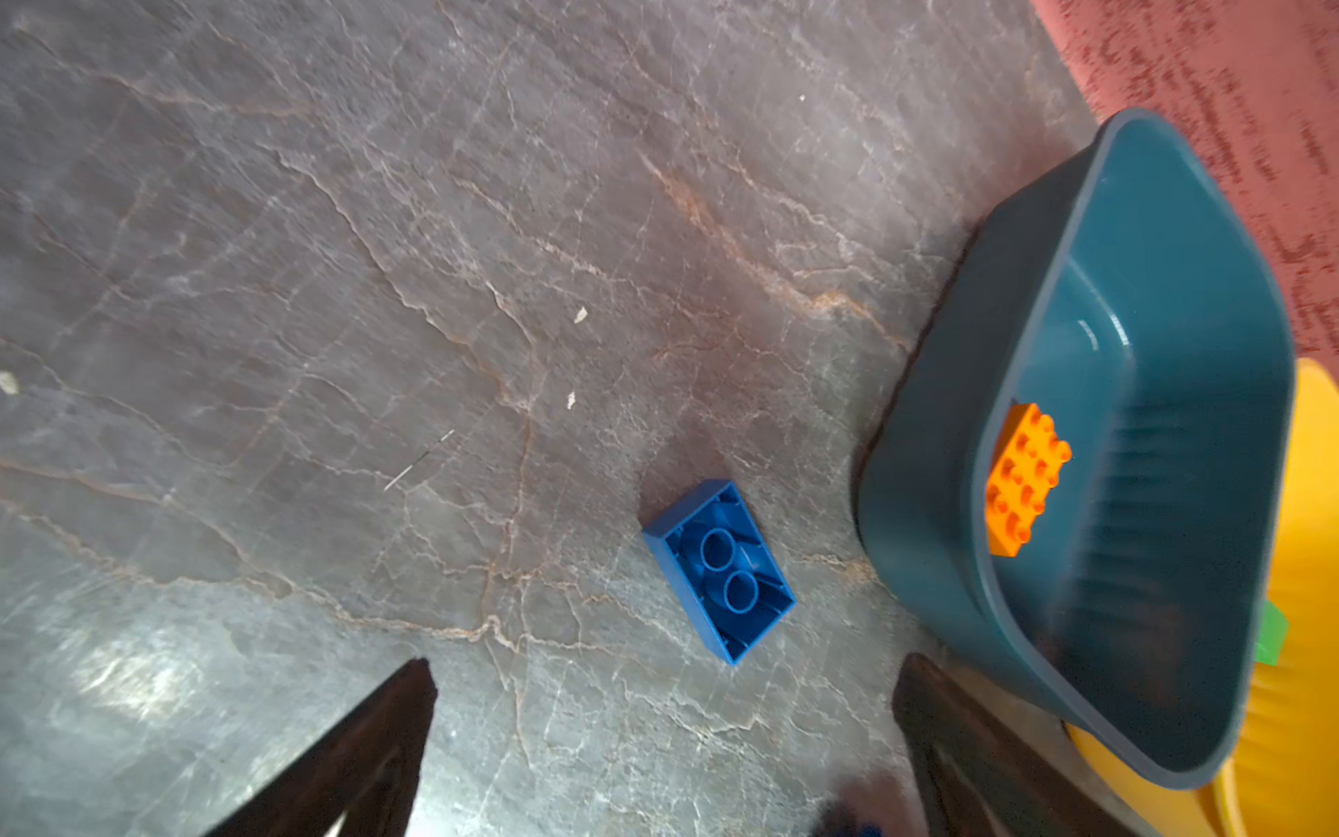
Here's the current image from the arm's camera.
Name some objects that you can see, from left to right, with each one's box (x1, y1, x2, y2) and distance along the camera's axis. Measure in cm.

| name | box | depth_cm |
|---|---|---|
| blue toy brick | [643, 480, 796, 665] | 16.2 |
| teal plastic bin | [858, 110, 1294, 788] | 27.2 |
| orange toy brick | [985, 404, 1072, 557] | 21.6 |

